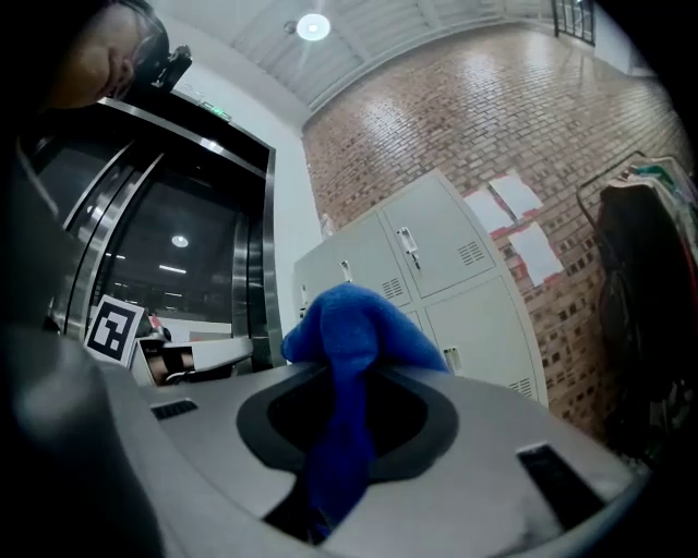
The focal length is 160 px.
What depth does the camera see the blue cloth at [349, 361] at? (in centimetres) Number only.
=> 9.2
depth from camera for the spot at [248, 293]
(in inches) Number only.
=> 34.2
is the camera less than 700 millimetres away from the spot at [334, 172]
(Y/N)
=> N
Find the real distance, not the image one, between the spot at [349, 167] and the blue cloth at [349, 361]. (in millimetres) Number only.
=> 1782
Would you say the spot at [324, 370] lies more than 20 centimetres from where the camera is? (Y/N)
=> N
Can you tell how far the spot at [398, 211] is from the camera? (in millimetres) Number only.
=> 616
